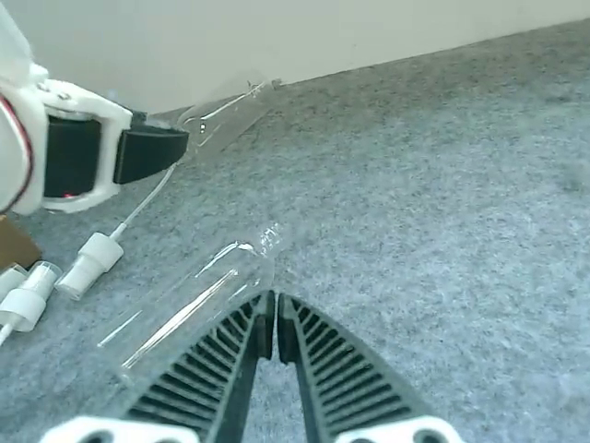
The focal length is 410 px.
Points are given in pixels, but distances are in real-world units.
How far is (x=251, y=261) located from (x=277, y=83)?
232 millimetres

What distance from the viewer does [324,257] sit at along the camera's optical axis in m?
0.252

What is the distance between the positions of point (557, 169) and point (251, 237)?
0.204 metres

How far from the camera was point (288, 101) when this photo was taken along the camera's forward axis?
1.298 ft

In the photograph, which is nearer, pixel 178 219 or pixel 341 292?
pixel 341 292

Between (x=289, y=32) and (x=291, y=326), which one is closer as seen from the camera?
(x=291, y=326)

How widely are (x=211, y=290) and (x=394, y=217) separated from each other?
12.2 centimetres

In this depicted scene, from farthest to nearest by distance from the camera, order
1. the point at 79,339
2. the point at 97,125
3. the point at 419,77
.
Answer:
the point at 419,77, the point at 79,339, the point at 97,125

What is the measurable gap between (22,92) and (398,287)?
19.2 centimetres

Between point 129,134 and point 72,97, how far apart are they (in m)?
0.027

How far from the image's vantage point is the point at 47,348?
0.240m

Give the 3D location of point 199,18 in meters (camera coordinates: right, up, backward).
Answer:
(-0.096, 0.183, -0.376)

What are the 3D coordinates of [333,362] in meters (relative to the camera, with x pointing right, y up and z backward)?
(0.006, -0.033, -0.098)

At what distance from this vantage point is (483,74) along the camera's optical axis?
0.369 metres

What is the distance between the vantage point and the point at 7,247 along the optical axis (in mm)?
274

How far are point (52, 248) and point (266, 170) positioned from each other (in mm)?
167

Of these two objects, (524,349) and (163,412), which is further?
(524,349)

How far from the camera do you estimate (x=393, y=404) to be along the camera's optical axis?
0.274 ft

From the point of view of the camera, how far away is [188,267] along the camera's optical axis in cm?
26.6

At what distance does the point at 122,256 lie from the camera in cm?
28.5

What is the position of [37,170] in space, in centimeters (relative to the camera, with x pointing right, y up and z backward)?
(-10.9, 2.1, -16.9)

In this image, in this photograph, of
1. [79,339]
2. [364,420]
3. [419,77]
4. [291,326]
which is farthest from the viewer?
[419,77]

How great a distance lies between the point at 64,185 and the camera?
0.181m
